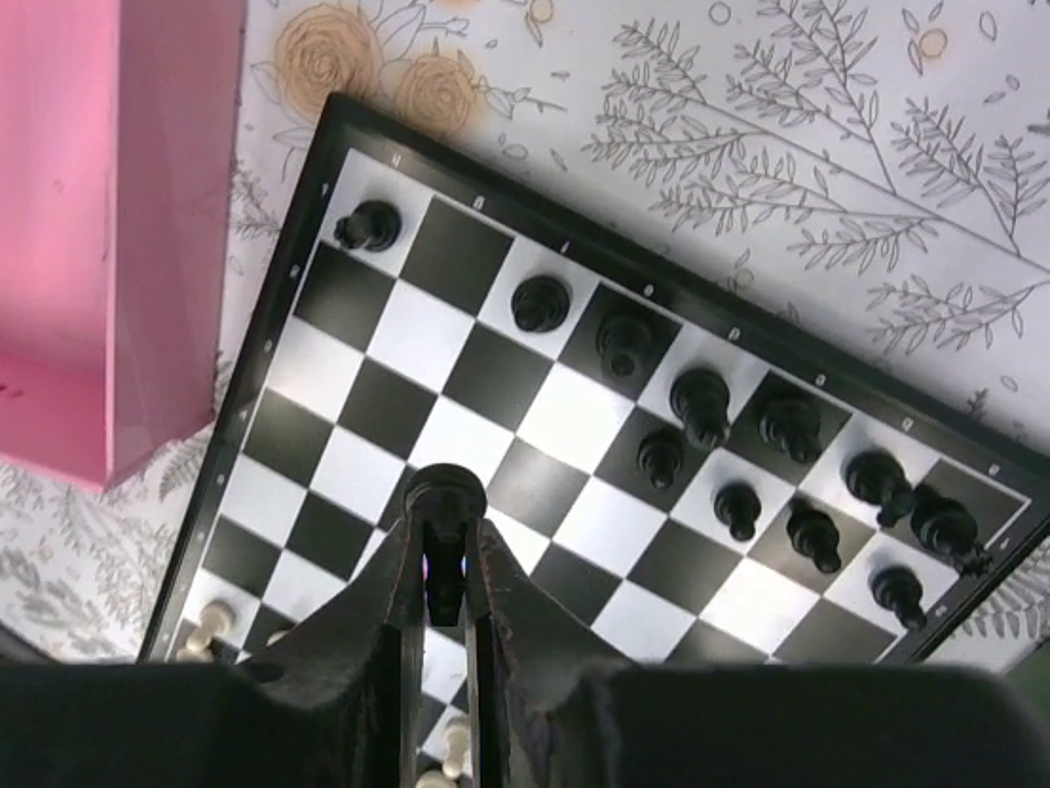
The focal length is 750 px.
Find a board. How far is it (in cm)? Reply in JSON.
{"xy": [390, 361], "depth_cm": 27.5}
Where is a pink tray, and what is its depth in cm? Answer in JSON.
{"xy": [35, 128], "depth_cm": 28.8}
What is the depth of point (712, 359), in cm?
24.7
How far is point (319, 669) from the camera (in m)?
0.076
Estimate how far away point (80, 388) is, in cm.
31.3
